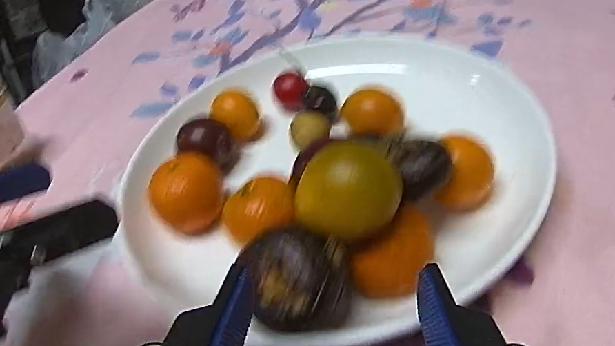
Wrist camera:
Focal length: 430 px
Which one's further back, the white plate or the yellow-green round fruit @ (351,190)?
The white plate.
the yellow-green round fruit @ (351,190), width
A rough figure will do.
About 39 mm.
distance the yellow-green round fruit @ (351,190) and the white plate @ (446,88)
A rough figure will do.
About 166 mm.
